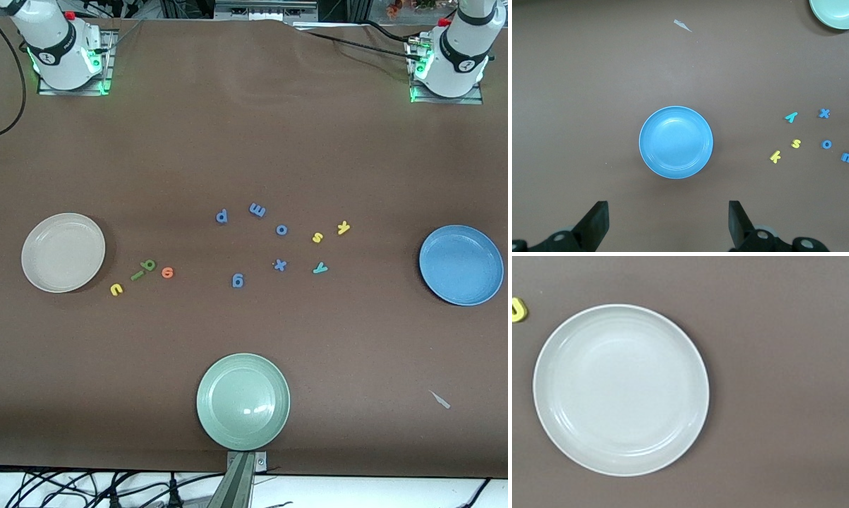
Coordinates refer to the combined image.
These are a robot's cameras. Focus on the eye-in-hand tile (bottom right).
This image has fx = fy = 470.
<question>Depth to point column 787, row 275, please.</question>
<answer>~0.514 meters</answer>
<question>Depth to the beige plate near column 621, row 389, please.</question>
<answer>~0.548 meters</answer>
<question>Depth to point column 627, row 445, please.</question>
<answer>~0.560 meters</answer>
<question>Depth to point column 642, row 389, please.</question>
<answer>~0.546 meters</answer>
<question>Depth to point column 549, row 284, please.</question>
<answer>~0.536 meters</answer>
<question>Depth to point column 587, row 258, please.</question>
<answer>~0.528 meters</answer>
